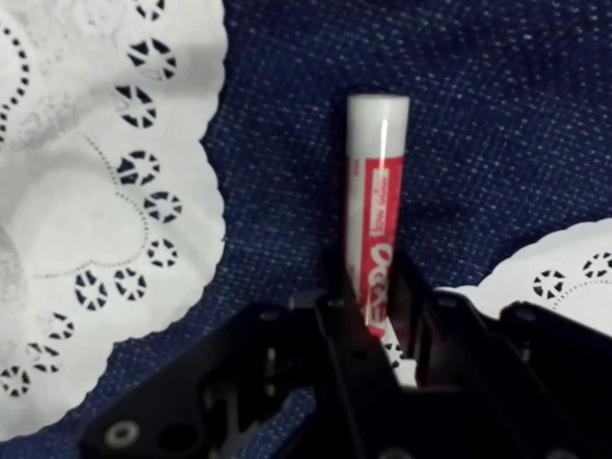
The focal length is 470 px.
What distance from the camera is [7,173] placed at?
14.2cm

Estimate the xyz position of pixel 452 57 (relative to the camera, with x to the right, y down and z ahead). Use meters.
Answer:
(0.044, -0.052, 0.146)

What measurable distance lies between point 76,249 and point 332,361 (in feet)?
0.333

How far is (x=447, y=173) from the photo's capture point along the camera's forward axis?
158 millimetres

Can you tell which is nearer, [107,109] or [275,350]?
[275,350]

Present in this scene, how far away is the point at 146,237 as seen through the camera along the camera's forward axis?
153 mm

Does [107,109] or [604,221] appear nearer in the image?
[107,109]

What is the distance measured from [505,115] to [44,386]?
0.616 ft

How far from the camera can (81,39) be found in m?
0.131

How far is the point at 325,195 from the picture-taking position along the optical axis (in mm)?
156

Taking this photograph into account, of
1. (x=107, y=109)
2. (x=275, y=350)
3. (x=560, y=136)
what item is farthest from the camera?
(x=560, y=136)

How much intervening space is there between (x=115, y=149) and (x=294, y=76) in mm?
60

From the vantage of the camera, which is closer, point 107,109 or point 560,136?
point 107,109

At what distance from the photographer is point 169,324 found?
0.540 feet

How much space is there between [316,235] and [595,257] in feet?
0.334

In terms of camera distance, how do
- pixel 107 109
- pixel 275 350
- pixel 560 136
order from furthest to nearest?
pixel 560 136 > pixel 107 109 > pixel 275 350

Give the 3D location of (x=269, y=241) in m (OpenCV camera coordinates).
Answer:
(-0.013, 0.004, 0.159)

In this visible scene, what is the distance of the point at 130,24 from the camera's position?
0.429 feet

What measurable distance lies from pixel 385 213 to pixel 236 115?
5.5cm

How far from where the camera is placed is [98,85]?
136 mm

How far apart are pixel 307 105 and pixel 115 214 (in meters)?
0.071

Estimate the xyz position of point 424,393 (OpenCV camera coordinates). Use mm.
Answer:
(23, 33, 95)

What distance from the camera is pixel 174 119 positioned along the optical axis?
0.462 feet
